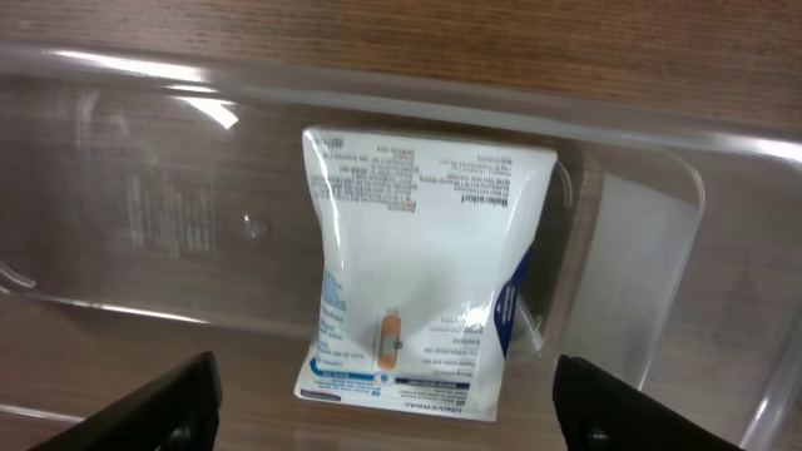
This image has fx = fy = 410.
**Question:** What lateral offset do the fingertips have to make up to be aligned with the container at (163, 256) (meters)? Just the number. Use signs: + is right.
**Answer:** -0.116

**Question:** Give the along-axis distance from the fingertip plane to the container. In meters, please. Just the number.
**Answer:** 0.102

